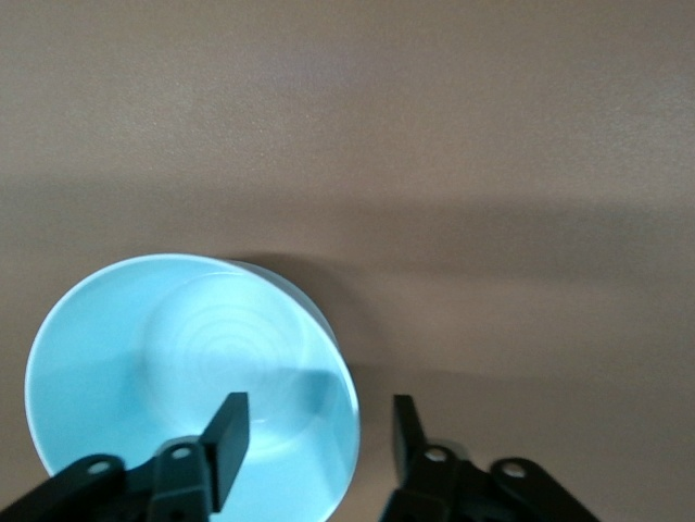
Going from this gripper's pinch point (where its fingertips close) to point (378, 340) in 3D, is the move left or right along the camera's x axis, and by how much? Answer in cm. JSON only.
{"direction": "right", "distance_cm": 2.3}

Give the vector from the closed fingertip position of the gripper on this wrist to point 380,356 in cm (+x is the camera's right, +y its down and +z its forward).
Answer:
(2.4, -2.0, 1.4)

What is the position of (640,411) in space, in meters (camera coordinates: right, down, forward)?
(0.122, 0.062, 0.174)

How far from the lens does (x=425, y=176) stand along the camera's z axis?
163 millimetres

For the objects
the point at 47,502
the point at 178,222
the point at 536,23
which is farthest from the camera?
the point at 178,222

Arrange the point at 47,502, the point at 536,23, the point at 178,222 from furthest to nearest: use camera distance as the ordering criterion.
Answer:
the point at 178,222, the point at 536,23, the point at 47,502

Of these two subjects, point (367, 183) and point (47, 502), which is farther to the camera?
point (367, 183)

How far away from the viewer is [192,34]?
0.522 ft

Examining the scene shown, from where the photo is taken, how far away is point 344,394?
17.2 centimetres

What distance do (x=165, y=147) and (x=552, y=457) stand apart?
0.686 ft

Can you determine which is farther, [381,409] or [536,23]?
[381,409]

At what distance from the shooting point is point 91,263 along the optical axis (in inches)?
7.11

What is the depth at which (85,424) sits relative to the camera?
156 mm

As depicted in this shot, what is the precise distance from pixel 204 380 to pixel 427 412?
0.098m

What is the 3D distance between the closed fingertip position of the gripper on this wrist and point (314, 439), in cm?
2.4

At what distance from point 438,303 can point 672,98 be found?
11.3 cm

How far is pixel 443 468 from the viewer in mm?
108

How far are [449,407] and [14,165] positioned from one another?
210 millimetres

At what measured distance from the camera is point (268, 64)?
0.159 metres

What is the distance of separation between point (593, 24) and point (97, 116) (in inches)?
7.54

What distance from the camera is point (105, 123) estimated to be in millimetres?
169

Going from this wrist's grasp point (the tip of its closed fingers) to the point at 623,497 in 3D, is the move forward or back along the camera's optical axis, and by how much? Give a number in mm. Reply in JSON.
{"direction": "forward", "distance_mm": 19}

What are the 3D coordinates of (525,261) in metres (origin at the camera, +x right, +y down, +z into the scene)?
(0.069, 0.000, 0.166)

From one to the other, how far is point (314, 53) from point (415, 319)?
0.111m

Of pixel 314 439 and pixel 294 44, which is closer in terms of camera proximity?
pixel 294 44

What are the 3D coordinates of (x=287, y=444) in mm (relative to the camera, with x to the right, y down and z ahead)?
(-28, 80, 185)

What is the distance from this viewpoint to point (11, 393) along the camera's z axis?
197mm
